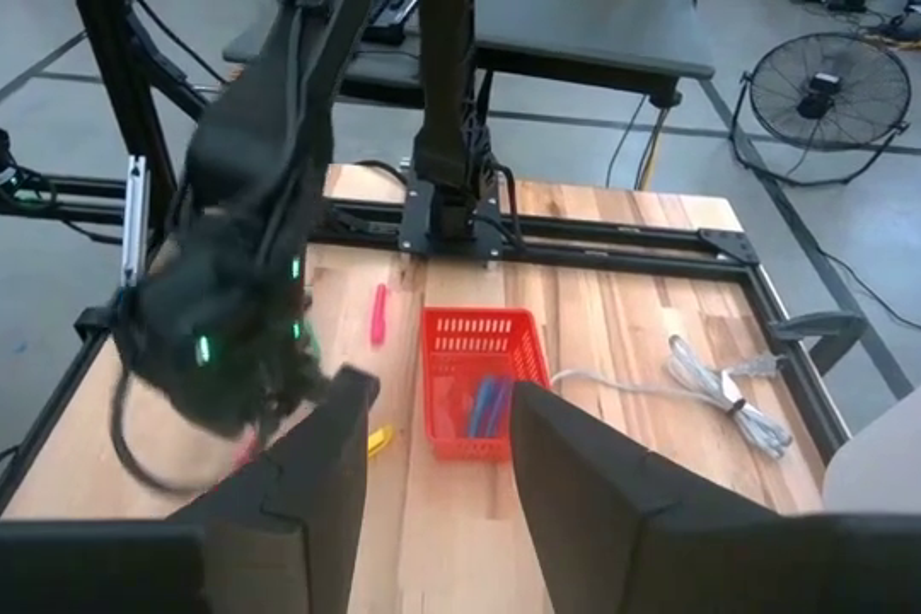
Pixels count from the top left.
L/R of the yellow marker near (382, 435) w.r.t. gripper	left
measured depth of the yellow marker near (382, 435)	51.3 cm
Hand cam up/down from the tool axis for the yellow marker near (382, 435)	down
